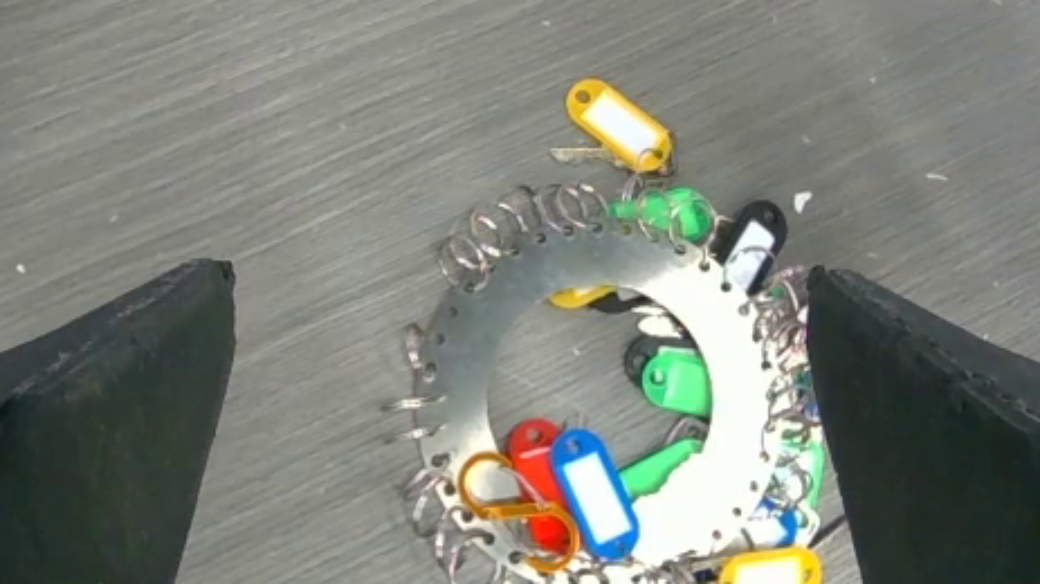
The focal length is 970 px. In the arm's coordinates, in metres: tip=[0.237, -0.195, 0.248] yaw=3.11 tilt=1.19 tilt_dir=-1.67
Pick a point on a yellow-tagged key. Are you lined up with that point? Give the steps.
Yellow-tagged key: at (769, 578)
Where the gripper would land, going straight down: (425, 398)
Error right in the picture ≈ 0.125 m
Error up in the picture ≈ -0.064 m
Picture right, in the arm's axes = (cos(yaw), sin(yaw)) = (cos(3.11), sin(3.11)) = (-1.000, 0.032)
Picture up, in the arm's axes = (-sin(yaw), cos(yaw)) = (-0.032, -1.000)
Move = error right · picture right + error up · picture up = 0.125 · (-1.000, 0.032) + (-0.064) · (-0.032, -1.000) = (-0.123, 0.068) m
Target = tip + move = (0.237, -0.195) + (-0.123, 0.068) = (0.114, -0.127) m
Length of the move = √((-0.123)² + 0.068²) = 0.141 m
Lined up (within 0.02 m)? 0.141 ≥ 0.02, so no
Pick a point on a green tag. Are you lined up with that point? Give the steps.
Green tag: at (650, 470)
Where the gripper would land, going straight down: (425, 398)
Error right in the picture ≈ 0.085 m
Error up in the picture ≈ -0.026 m
Picture right, in the arm's axes = (cos(yaw), sin(yaw)) = (cos(3.11), sin(3.11)) = (-1.000, 0.032)
Picture up, in the arm's axes = (-sin(yaw), cos(yaw)) = (-0.032, -1.000)
Move = error right · picture right + error up · picture up = 0.085 · (-1.000, 0.032) + (-0.026) · (-0.032, -1.000) = (-0.084, 0.029) m
Target = tip + move = (0.237, -0.195) + (-0.084, 0.029) = (0.153, -0.166) m
Length of the move = √((-0.084)² + 0.029²) = 0.089 m
Lined up (within 0.02 m)? 0.089 ≥ 0.02, so no
